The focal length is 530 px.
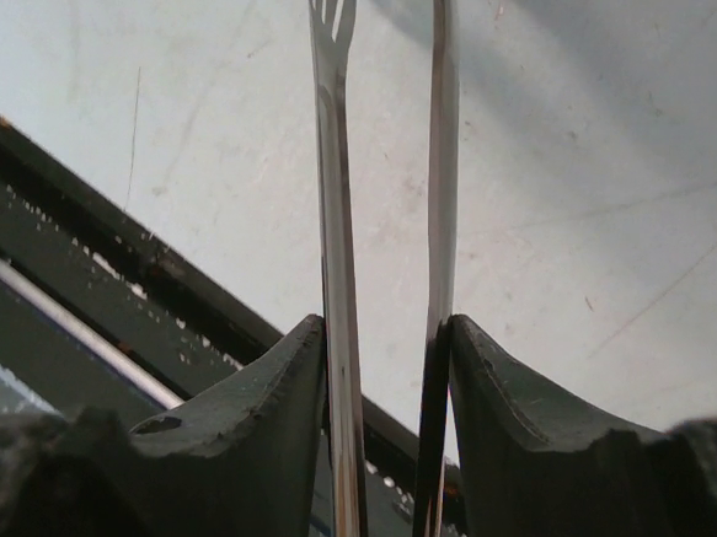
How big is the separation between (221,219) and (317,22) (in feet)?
0.355

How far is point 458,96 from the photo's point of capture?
0.223m

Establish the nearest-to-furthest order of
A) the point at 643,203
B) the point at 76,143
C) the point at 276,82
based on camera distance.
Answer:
the point at 643,203, the point at 276,82, the point at 76,143

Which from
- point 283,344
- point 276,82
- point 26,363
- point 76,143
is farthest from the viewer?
point 26,363

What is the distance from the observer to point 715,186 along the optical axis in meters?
0.204

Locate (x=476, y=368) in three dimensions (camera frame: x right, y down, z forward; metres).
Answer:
(0.023, 0.019, 0.103)

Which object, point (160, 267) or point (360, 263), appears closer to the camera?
point (360, 263)

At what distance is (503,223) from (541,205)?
18mm

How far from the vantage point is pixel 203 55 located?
253 mm

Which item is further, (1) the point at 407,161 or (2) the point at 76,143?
(2) the point at 76,143

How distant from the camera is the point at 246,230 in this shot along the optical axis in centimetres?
27.6

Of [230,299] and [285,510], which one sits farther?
[230,299]

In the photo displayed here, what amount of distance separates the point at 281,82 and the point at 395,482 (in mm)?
220

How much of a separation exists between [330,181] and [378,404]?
12.2cm

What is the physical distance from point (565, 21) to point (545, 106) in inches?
1.29

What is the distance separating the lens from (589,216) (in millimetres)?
222

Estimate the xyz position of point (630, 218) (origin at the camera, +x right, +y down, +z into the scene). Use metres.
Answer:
(0.115, -0.021, 0.217)

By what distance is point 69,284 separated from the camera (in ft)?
1.051

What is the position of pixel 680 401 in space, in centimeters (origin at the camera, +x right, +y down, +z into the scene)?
(14.9, 6.1, 23.5)

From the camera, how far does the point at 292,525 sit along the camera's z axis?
0.336ft

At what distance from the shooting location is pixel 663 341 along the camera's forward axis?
229mm

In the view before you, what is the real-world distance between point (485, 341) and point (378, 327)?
0.501ft

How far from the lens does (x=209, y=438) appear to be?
0.070m
